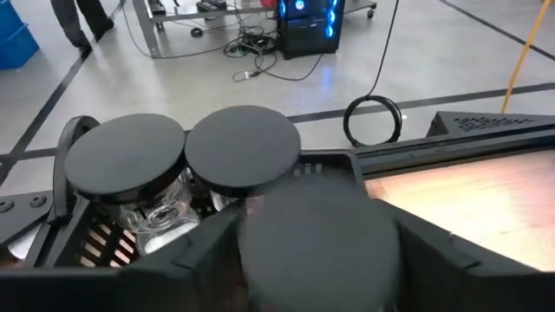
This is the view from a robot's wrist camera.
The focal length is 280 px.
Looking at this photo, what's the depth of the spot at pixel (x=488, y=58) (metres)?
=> 2.119 metres
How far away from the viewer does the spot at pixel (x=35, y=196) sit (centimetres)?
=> 19.1 centimetres
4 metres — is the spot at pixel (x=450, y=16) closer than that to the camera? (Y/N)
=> Y
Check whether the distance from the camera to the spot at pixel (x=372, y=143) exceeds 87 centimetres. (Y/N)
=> Y
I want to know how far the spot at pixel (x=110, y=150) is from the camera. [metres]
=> 0.109 metres
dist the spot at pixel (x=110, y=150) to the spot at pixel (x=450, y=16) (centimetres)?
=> 348.4 centimetres
